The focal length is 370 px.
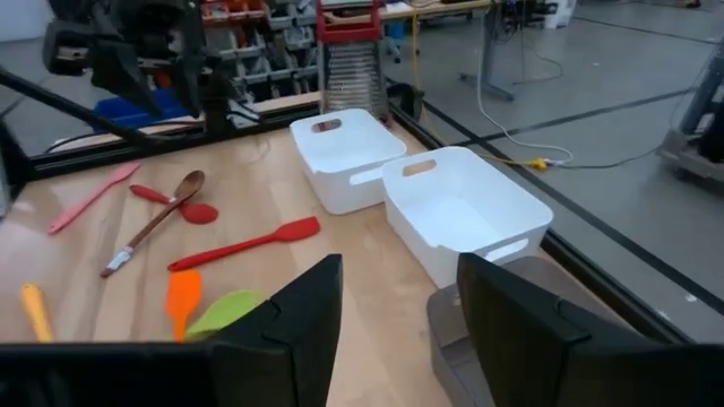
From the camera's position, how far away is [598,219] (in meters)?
1.785

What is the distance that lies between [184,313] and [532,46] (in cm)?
457.4

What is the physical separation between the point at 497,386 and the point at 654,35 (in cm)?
558.3

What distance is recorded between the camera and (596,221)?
178.3 centimetres

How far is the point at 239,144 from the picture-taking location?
0.765m

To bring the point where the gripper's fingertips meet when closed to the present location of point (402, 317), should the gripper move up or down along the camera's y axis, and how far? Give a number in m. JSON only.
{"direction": "down", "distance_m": 0.104}

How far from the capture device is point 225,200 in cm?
60.1

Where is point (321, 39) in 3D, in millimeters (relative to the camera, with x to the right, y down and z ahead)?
(-75, -298, 651)

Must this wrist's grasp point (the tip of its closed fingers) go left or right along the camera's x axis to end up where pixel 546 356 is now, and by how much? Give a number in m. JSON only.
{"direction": "right", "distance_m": 0.021}

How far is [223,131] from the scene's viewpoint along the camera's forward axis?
0.767 meters

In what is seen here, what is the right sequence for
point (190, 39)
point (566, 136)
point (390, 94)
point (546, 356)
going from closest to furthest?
point (546, 356)
point (190, 39)
point (390, 94)
point (566, 136)

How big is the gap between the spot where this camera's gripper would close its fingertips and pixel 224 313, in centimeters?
35.2

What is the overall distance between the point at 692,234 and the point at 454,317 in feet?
6.322

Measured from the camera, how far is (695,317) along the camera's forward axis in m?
1.337

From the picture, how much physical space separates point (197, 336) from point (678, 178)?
253.5cm

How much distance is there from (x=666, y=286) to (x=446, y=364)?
1635 mm

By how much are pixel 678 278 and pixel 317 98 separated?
5.282ft

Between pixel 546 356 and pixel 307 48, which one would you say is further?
pixel 307 48

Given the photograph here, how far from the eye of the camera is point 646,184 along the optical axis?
1.984m

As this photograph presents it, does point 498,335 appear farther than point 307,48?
No

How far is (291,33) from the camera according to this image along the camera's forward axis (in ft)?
7.078

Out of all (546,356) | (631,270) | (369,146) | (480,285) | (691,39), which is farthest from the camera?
(691,39)

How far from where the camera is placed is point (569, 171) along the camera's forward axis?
6.991 ft

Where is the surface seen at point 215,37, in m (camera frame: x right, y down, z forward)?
(-0.834, -0.945, 2.045)

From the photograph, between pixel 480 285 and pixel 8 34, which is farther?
pixel 8 34

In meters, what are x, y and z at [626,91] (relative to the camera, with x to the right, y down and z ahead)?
(2.148, -0.940, 2.966)

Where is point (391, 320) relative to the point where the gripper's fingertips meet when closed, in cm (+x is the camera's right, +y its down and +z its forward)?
(2.0, 10.6, 28.9)
